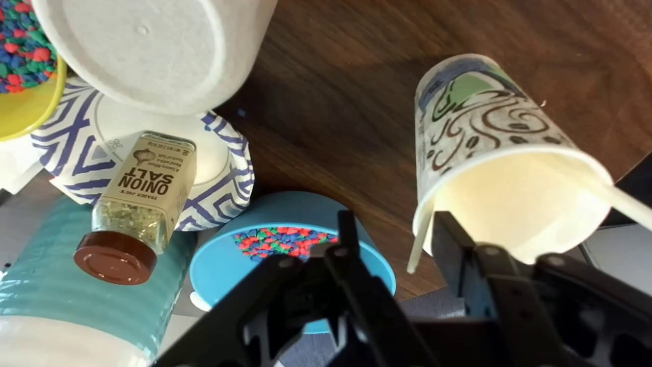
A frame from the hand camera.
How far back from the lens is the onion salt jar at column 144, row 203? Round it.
Approximately 25 cm.
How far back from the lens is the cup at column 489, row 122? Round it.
Approximately 17 cm.
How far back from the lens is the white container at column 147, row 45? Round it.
Approximately 14 cm.
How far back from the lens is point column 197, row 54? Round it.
Approximately 14 cm.
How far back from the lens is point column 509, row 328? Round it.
Approximately 8 cm.
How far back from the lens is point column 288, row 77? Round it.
Approximately 26 cm.
